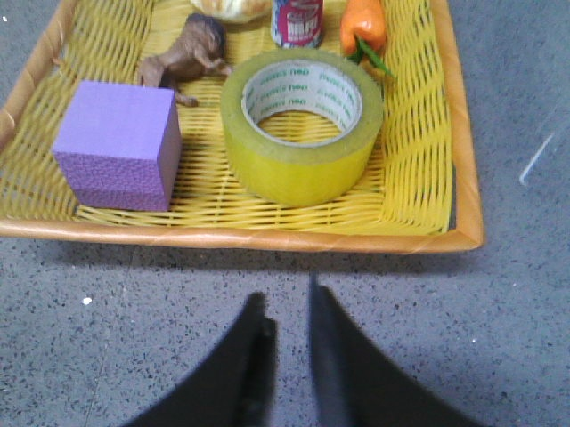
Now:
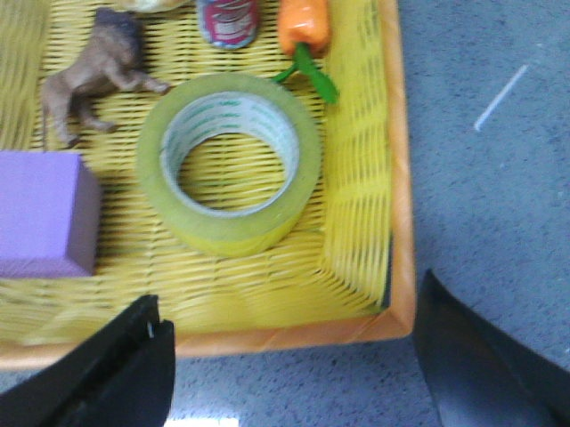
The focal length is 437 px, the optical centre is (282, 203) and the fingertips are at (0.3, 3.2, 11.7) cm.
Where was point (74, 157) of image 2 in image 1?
[169, 92]
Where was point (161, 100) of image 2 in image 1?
[243, 64]
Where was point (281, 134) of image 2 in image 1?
[344, 98]
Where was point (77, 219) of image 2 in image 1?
[167, 141]
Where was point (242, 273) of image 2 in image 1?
[306, 220]
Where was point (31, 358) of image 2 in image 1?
[120, 232]
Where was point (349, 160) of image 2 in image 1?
[408, 126]
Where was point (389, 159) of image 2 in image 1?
[448, 110]
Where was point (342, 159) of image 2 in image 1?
[401, 128]
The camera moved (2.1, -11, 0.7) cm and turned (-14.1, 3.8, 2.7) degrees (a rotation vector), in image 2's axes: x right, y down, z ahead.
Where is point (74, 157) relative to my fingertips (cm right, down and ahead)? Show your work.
Match in image 1: (169, 92)
Lens distortion: small
Corrected for the turn = (169, 92) rotated by (14.1, -3.8, -2.7) degrees = (116, -30)
Disparity in y = -30 - 157 = -187 px
Pixels from centre = -30 - 203 = -233 px
Depth = (focal length * move down - pixels from centre * move ahead) / disparity = (437 * (-11) - (-233) * 0.7) / (-187) = (-4807 - (-163.1)) / (-187) = -4643.9 / (-187) = 24.8 cm
Right of the camera: about -11.7 cm
Down from the camera: about -2.6 cm
From the fingertips = (right, down, depth) - fingertips = (-11.7, -2.6, 24.8) - (0.3, 3.2, 11.7) = (-12.0, -5.8, 13.1) cm
Between the fingers? no
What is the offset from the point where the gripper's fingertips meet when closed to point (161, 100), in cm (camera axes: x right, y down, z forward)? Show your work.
Match in image 1: (243, 64)
Lens distortion: small
Corrected for the turn = (243, 64) rotated by (14.1, -3.8, -2.7) degrees = (197, -66)
Disparity in y = -66 - 100 = -166 px
Pixels from centre = -66 - 203 = -269 px
Depth = (focal length * move down - pixels from centre * move ahead) / disparity = (437 * (-11) - (-269) * 0.7) / (-166) = (-4807 - (-188.3)) / (-166) = -4618.7 / (-166) = 27.8 cm
Right of the camera = (x - centre x) * depth / focal length = (161 - 282) * 27.8 / 437 = -7.7 cm
Down from the camera = (y - centre y) * depth / focal length = (100 - 203) * 27.8 / 437 = -6.6 cm
From the fingertips = (right, down, depth) - fingertips = (-7.7, -6.6, 27.8) - (0.3, 3.2, 11.7) = (-8.0, -9.8, 16.1) cm
Between the fingers? no
